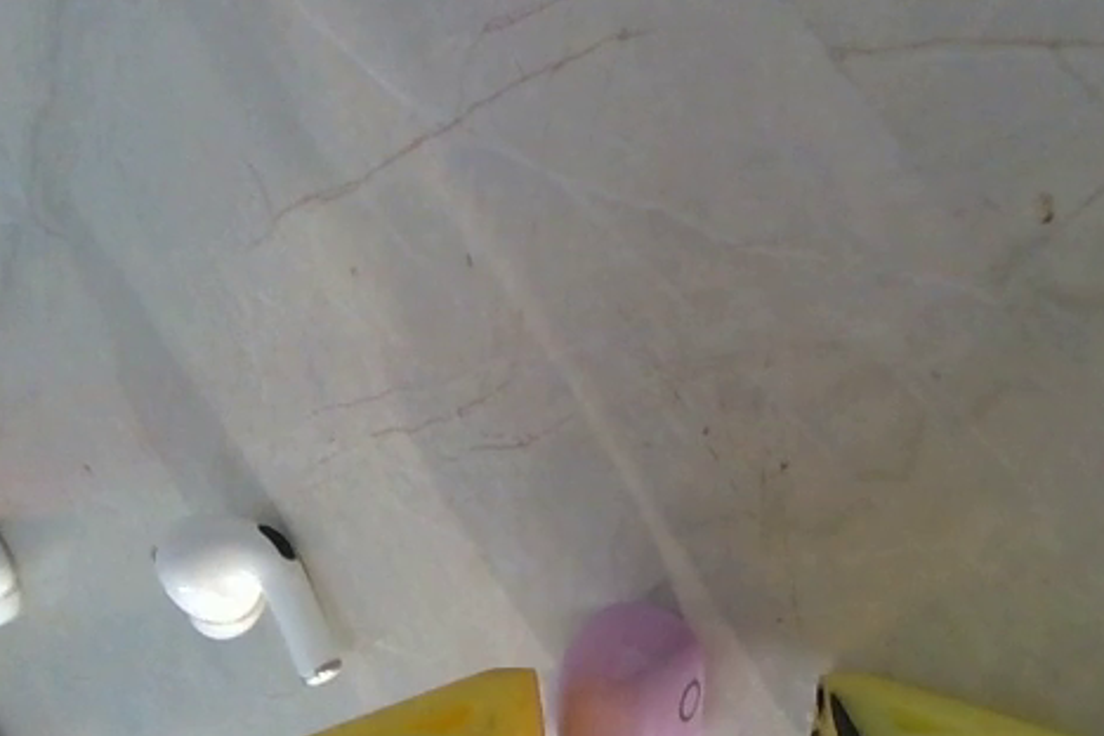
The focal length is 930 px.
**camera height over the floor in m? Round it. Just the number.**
0.07

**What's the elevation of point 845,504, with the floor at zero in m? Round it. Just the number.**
0.00

